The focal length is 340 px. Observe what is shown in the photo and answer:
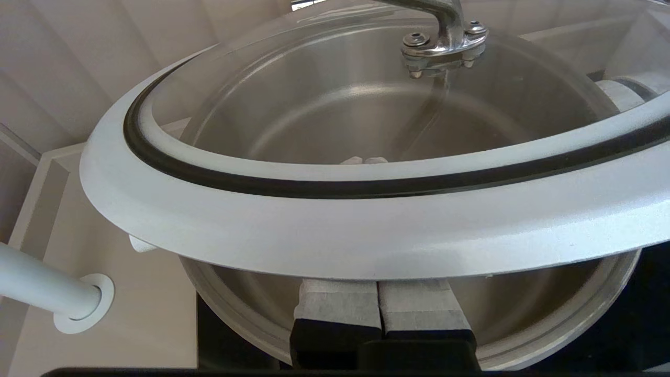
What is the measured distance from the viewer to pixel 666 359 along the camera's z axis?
0.829 feet

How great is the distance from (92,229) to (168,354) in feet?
0.62

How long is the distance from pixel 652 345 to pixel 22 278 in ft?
1.61

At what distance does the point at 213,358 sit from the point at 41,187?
309 millimetres

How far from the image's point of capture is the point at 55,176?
1.378 ft

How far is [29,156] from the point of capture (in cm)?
43.4

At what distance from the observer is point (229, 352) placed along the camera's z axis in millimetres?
277

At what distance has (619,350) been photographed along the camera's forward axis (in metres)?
0.26

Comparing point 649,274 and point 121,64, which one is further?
point 121,64

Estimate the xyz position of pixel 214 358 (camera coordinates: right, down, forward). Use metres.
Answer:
(-0.095, 0.131, 0.276)

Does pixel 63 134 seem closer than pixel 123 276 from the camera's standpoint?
No

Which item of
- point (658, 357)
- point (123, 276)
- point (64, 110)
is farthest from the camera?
point (64, 110)

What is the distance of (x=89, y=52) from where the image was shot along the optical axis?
14.62 inches

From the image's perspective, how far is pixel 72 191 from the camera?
41.7 cm

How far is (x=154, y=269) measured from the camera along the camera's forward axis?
0.33 meters

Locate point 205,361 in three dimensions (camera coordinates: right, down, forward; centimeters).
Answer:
(-10.3, 13.4, 27.7)
